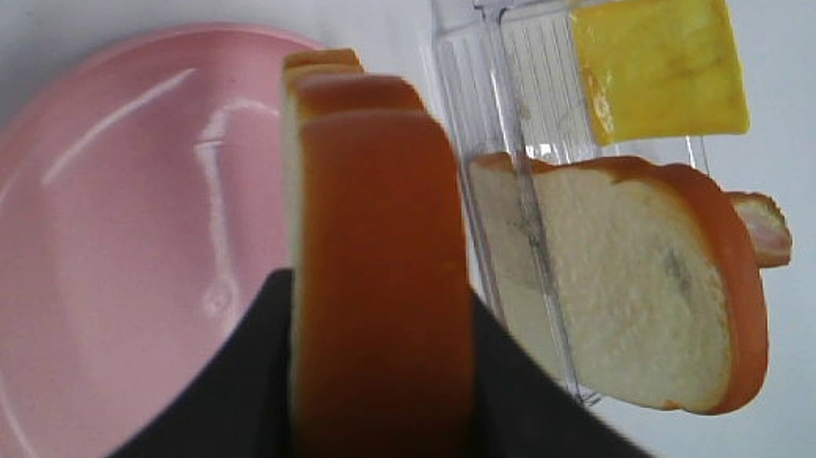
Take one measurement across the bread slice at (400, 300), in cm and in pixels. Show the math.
True span ≈ 1.8 cm
Endpoints: (293, 302), (469, 299)
Span in the image = √((469 − 293)² + (302 − 299)²) = 176 px
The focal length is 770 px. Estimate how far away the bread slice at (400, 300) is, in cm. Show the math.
Depth = focal length × true span / span in the image = 770 × 1.8 / 176 = 7.9 cm
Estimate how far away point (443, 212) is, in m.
0.082
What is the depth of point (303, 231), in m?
0.080
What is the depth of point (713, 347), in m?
0.282
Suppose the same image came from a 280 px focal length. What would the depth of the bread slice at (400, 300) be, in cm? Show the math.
Depth = focal length × true span / span in the image = 280 × 1.8 / 176 = 2.9 cm
